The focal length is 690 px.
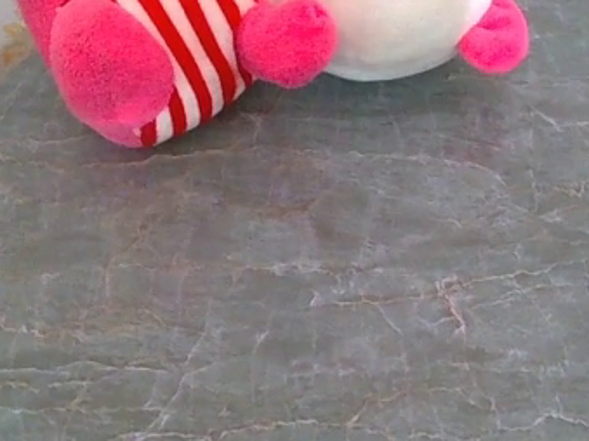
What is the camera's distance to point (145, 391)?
8.18 inches

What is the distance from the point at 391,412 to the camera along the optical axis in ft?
0.651

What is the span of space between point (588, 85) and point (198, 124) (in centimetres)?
16.8

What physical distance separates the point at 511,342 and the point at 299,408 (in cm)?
7.0

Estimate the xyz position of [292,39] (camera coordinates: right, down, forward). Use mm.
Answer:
(0, -64, 243)

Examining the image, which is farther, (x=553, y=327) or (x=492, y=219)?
(x=492, y=219)

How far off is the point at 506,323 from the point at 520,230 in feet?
0.136

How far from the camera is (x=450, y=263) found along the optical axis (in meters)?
0.234

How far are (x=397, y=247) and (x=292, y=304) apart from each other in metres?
0.043

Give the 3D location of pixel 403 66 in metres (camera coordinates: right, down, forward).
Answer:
(0.043, -0.060, 0.268)

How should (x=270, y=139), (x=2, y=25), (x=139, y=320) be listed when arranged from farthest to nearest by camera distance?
(x=2, y=25), (x=270, y=139), (x=139, y=320)

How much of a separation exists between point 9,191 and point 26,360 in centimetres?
8.1

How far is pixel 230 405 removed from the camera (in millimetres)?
203

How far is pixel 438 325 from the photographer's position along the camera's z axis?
21.7 centimetres

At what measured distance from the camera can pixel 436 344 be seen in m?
0.213

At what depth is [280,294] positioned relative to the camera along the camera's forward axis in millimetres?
229

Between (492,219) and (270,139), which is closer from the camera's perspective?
(492,219)

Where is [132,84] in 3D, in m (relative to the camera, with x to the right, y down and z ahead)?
(-0.055, -0.046, 0.234)

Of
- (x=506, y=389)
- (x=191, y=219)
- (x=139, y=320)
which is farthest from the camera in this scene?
(x=191, y=219)

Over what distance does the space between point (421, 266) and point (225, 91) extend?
0.101 meters

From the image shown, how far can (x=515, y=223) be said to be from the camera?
0.244 m

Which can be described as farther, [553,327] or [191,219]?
[191,219]

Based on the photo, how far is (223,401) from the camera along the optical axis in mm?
204
